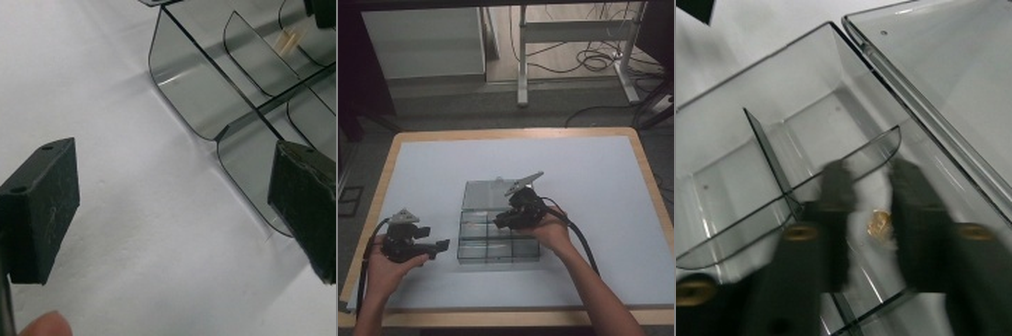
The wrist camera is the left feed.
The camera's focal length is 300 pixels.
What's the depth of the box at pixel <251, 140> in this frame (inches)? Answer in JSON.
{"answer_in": 5.3}

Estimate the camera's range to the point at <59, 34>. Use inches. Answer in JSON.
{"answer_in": 6.8}

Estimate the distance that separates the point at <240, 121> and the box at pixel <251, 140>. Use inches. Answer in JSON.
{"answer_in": 0.4}

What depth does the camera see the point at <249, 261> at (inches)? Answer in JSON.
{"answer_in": 5.7}

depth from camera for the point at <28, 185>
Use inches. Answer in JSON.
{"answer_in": 2.8}

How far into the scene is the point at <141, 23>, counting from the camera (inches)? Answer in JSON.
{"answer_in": 7.6}

